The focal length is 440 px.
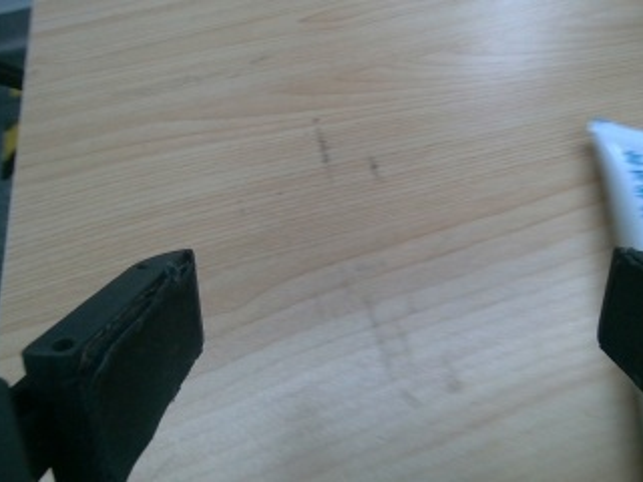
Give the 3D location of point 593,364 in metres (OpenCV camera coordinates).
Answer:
(0.098, 0.044, 0.149)

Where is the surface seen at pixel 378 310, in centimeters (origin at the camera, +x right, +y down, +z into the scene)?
(2.3, 2.7, 16.9)

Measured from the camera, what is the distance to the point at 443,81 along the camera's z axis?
8.83 inches

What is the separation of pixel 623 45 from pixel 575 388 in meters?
0.191

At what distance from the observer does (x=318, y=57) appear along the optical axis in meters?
0.243

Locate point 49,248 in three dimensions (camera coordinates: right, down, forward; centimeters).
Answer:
(-12.0, 0.3, 20.1)

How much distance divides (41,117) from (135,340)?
0.224 meters

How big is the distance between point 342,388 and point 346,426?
0.51 inches

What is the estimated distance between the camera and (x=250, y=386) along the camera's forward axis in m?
0.161

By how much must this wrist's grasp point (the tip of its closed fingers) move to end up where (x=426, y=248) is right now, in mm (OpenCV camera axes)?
(26, -5, 67)

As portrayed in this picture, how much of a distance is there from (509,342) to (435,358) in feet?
0.093

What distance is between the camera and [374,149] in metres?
0.207

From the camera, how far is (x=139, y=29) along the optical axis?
272 millimetres

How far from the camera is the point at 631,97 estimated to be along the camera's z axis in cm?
20.6

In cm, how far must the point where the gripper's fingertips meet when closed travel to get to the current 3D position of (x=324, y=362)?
6.4

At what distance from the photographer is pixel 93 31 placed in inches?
10.84

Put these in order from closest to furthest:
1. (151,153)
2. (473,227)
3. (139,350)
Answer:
1. (139,350)
2. (473,227)
3. (151,153)

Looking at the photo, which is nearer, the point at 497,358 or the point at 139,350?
the point at 139,350

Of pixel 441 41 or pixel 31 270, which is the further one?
pixel 441 41

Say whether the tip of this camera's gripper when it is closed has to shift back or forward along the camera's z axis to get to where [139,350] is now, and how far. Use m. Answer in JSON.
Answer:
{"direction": "back", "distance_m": 0.040}

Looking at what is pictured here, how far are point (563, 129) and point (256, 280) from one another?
16.0 centimetres

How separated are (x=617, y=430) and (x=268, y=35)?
25.4cm

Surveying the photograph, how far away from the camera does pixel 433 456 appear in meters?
0.142

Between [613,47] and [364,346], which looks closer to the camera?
[364,346]

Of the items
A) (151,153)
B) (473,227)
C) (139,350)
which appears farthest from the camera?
(151,153)

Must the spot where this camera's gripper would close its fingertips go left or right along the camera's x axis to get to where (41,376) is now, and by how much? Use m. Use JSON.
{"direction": "left", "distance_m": 0.055}

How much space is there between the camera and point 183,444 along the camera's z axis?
15.4 centimetres
